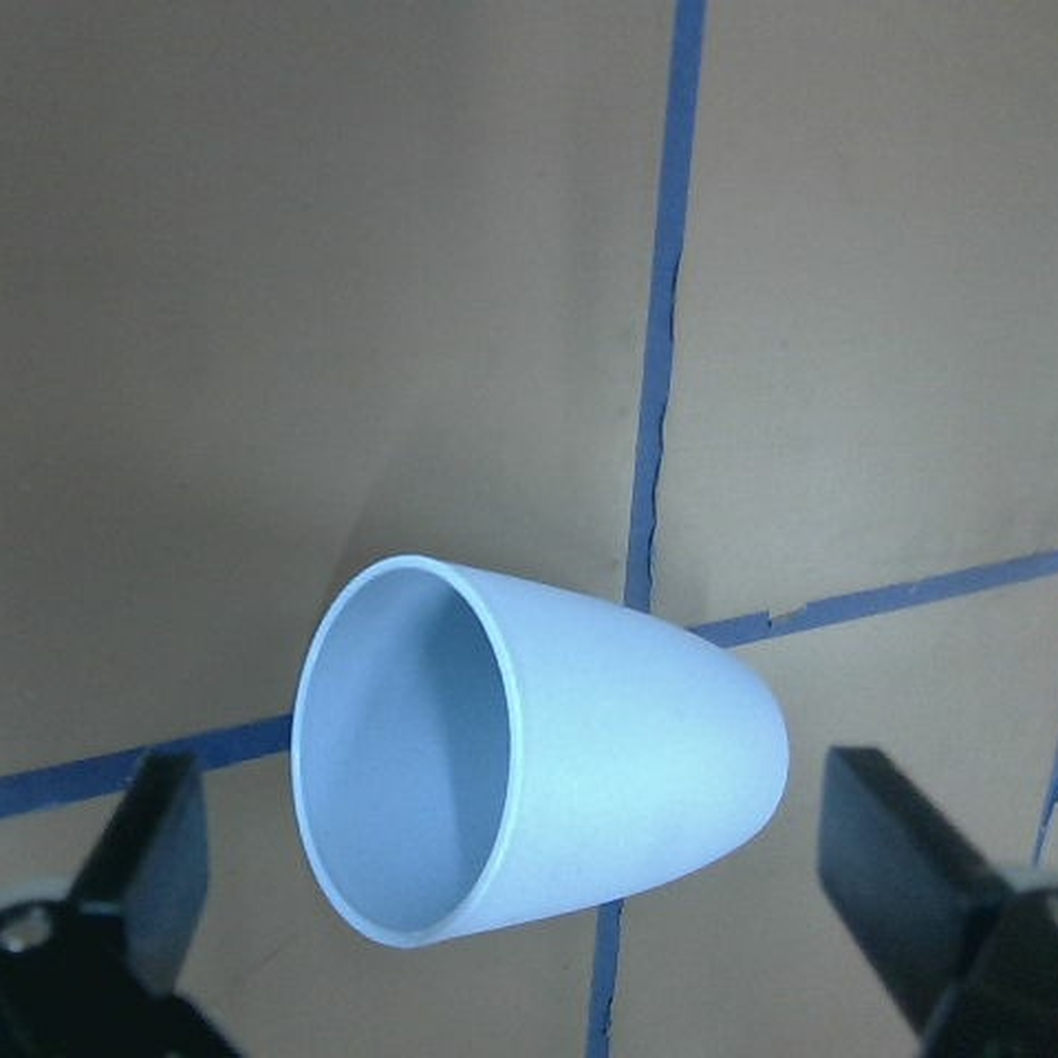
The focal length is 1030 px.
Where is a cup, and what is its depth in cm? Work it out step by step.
Location: (598, 772)
Opposite edges: (497, 575), (571, 910)
Apparent size = sqrt((571 - 497)^2 + (910 - 575)^2) = 343 px
Actual size ≈ 6.4 cm
Distance = focal length * actual size / apparent size = 1030 * 6.4 / 343 = 19.2 cm
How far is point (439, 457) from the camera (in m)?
0.235
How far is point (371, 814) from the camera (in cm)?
21.9
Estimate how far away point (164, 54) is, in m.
0.184
